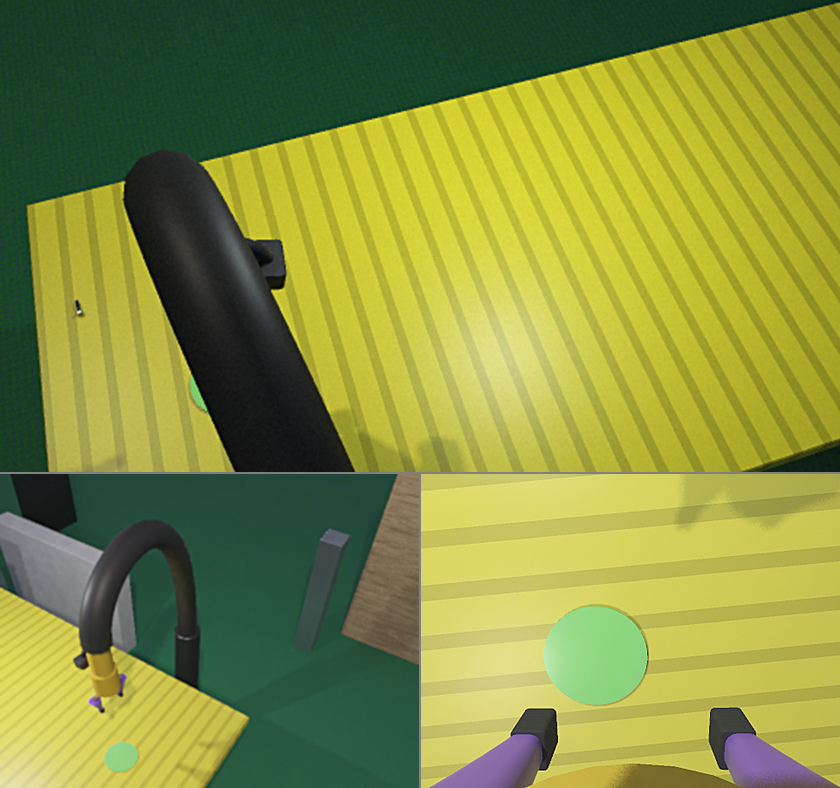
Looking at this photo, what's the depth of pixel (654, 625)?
277mm
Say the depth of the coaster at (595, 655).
278mm
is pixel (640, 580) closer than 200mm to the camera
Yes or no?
no
